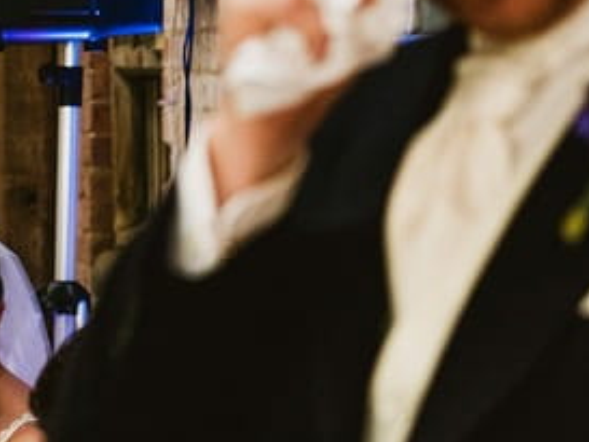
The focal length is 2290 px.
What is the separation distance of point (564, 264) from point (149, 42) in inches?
245

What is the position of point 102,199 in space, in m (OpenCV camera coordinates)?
(-0.65, -0.07, 7.82)

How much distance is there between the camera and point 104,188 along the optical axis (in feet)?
25.7

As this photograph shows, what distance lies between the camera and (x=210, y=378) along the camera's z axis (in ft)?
4.65

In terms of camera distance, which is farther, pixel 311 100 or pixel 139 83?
pixel 139 83

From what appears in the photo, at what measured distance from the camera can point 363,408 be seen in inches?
52.9

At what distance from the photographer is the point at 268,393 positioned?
1.46 m

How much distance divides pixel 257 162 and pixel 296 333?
0.15m

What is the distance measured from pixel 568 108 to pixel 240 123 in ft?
0.63

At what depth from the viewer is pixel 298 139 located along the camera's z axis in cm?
134

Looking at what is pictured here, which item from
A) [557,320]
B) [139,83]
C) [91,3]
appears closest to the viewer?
[557,320]

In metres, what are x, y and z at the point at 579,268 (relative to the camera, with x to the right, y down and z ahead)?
(0.16, 0.03, 1.27)

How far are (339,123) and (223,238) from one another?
0.56ft

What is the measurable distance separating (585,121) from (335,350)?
21cm

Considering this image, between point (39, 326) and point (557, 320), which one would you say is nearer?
point (557, 320)

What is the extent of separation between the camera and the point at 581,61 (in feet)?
4.34

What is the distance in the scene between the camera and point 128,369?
4.61 ft

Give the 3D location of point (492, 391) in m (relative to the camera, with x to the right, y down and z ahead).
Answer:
(0.11, 0.09, 1.26)

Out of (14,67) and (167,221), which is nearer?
(167,221)

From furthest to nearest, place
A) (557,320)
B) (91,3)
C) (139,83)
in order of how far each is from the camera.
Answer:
(139,83) → (91,3) → (557,320)

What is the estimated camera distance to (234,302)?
1.40m

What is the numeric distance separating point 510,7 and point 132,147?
6.39 m

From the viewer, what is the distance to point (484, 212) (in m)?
1.34
